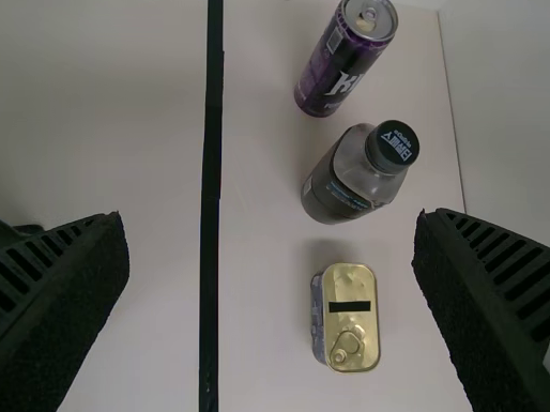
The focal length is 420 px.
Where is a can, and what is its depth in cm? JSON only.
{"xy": [338, 63], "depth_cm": 39.8}
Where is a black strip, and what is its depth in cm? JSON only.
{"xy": [212, 153], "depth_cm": 45.2}
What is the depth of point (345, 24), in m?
0.363
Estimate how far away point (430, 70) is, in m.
0.570
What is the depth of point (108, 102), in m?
0.435
